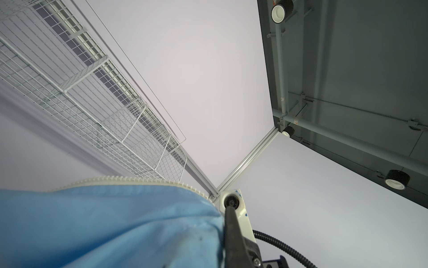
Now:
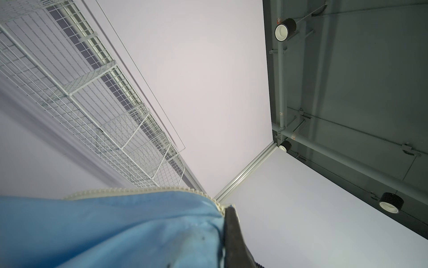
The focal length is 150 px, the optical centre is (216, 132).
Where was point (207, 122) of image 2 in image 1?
[206, 112]
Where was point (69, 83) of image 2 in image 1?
[64, 82]
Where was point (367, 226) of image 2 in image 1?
[370, 202]
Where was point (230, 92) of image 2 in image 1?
[227, 80]
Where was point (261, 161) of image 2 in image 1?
[264, 147]
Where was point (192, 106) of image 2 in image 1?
[190, 96]
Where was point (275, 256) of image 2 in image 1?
[281, 236]
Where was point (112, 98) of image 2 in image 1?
[109, 94]
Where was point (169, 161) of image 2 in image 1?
[171, 153]
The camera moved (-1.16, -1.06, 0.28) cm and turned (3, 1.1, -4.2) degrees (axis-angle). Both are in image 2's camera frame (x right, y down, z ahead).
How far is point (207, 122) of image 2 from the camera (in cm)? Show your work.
Match in image 1: (206, 112)
Lens distortion: small
Without the rotation = (206, 112) rotated by (-3, -1.1, 4.2) degrees = (204, 119)
Shift in x = 204 - 207 = -3 px, too small to triangulate
Depth ~ 59.9 cm
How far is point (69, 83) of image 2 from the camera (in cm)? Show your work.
Match in image 1: (64, 82)
Lens distortion: small
Without the rotation = (64, 82) rotated by (-3, -1.1, 4.2) degrees = (65, 79)
Shift in x = 65 - 69 = -4 px, too small to triangulate
Depth ~ 31.5 cm
